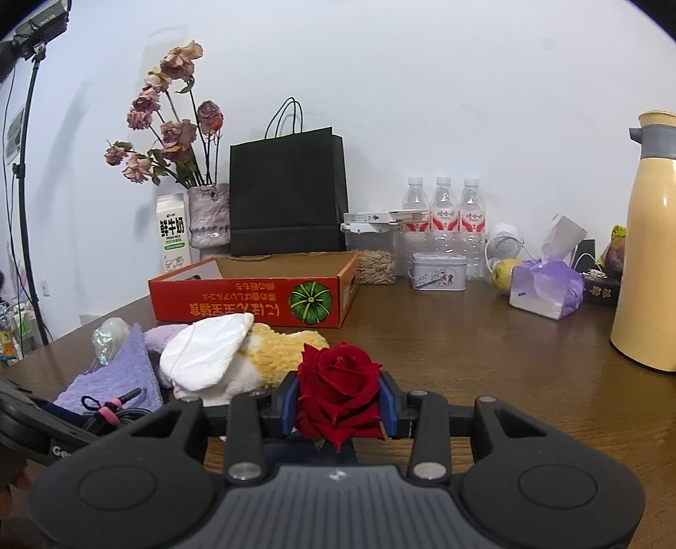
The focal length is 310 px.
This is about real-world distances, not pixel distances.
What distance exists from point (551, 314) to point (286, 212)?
52.5 cm

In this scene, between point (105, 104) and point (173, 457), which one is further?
point (105, 104)

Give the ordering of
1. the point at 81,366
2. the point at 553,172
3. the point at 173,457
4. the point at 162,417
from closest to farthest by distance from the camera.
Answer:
the point at 173,457, the point at 162,417, the point at 81,366, the point at 553,172

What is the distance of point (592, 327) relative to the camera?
1.162 ft

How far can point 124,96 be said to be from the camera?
718 mm

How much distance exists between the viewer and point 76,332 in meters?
0.437

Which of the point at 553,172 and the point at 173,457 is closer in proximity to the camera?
the point at 173,457

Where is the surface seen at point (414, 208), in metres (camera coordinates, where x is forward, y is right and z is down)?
(0.635, 0.162, -0.207)

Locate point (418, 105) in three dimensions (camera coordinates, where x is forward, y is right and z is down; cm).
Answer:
(58.8, 18.0, -45.0)

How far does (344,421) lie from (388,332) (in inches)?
11.23

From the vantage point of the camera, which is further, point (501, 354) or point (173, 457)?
point (501, 354)

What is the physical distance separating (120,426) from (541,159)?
2.828 ft

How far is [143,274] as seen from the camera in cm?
90.2

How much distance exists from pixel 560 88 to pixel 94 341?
1.044 meters

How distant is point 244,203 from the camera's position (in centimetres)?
63.9

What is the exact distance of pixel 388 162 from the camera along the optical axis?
25.53 inches

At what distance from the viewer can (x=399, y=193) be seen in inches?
26.21

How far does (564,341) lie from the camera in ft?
1.077

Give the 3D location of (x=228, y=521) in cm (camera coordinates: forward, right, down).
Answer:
(4.1, -1.8, 3.6)

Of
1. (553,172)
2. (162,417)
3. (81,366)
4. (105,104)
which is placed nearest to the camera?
(162,417)

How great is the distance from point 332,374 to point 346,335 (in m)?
0.268

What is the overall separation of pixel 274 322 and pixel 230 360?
8.70 inches

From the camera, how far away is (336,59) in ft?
1.923
